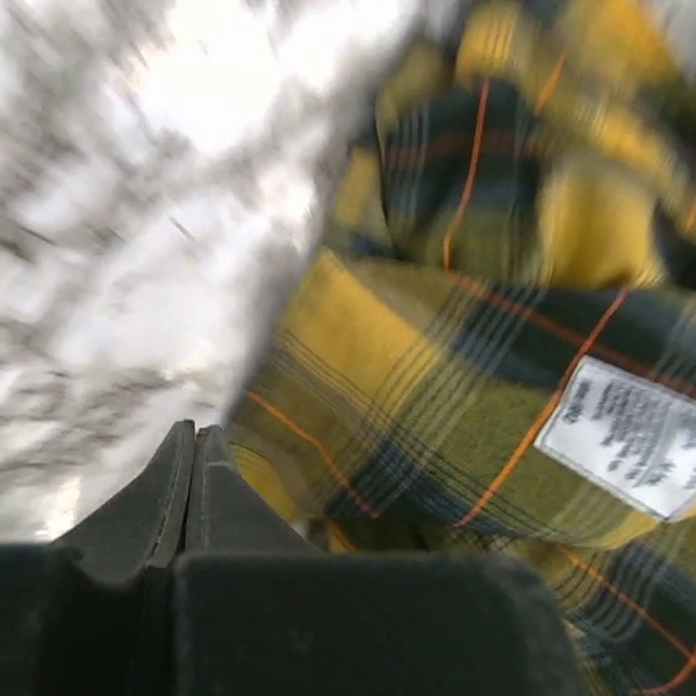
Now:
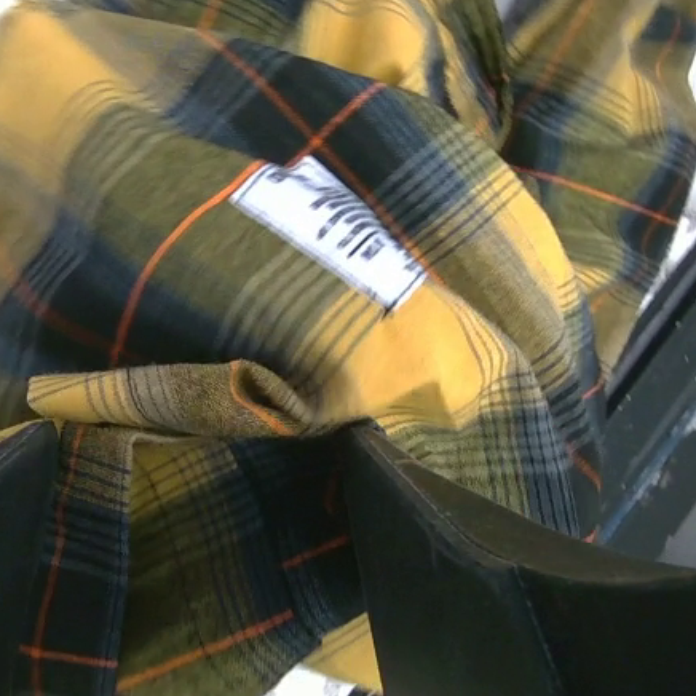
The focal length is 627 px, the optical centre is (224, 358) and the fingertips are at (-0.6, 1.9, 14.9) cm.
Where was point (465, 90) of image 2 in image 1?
[679, 185]
